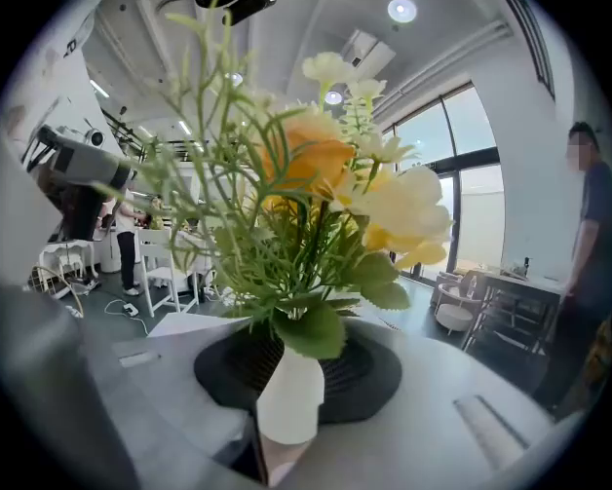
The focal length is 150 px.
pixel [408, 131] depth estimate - 113 in.
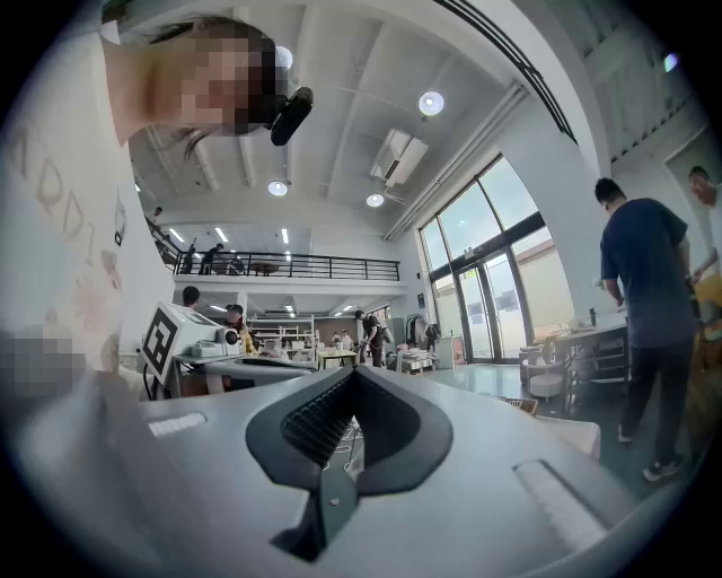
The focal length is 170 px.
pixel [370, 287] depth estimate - 214 in.
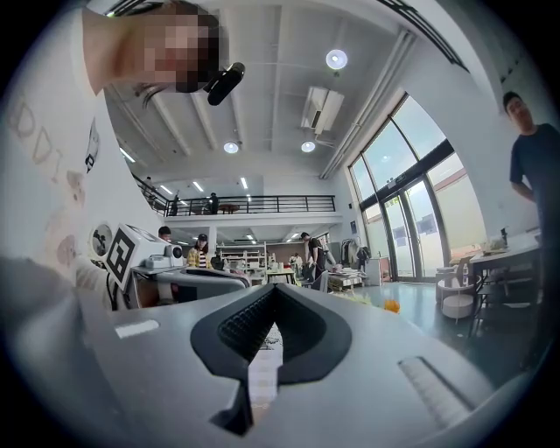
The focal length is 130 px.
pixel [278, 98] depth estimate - 131 in.
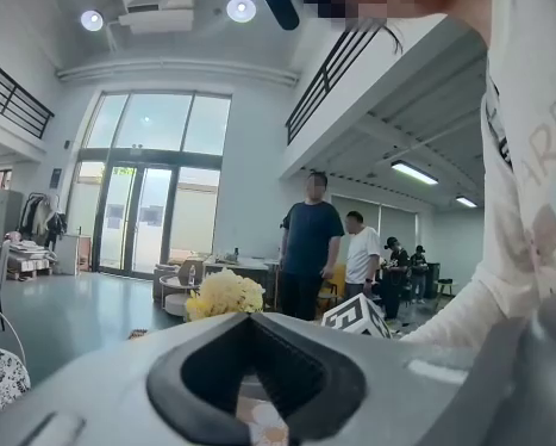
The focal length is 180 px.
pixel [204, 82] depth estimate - 122 in.
